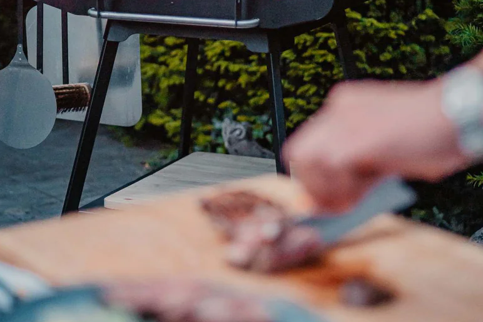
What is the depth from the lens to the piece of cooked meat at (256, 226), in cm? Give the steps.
Opposite edges: (204, 198), (299, 266)
Physical size across the view ≈ 14.1 cm
Size in pixels = √((299 − 204)² + (266 − 198)²) = 117 px
Focal length ≈ 1020 px
Depth = focal length × physical size / size in pixels = 1020 × 14.1 / 117 = 122.9 cm
